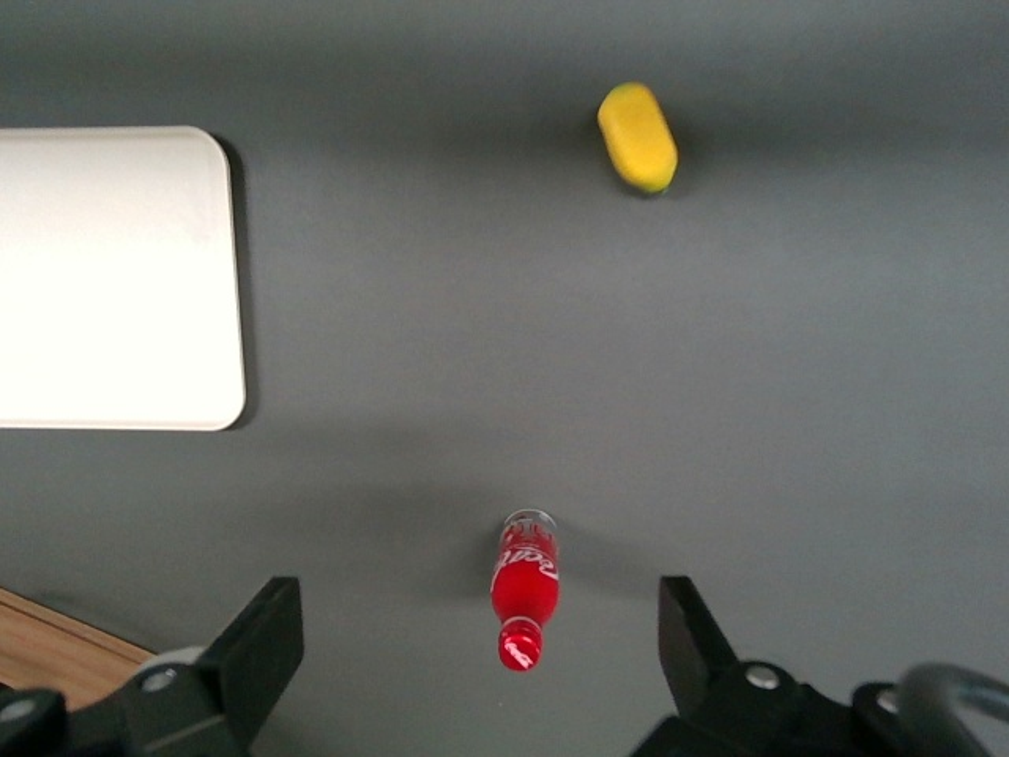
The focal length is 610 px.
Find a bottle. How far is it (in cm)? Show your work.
Position in the image: (524, 584)
Opposite edges: (491, 590), (558, 590)
Span in pixels = 558 − 491 = 67 px
True span ≈ 5.0 cm
Distance = focal length × true span / span in pixels = 610 × 5.0 / 67 = 45.5 cm
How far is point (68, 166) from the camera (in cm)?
53.6
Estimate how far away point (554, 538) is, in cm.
53.6
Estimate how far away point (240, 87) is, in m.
0.52
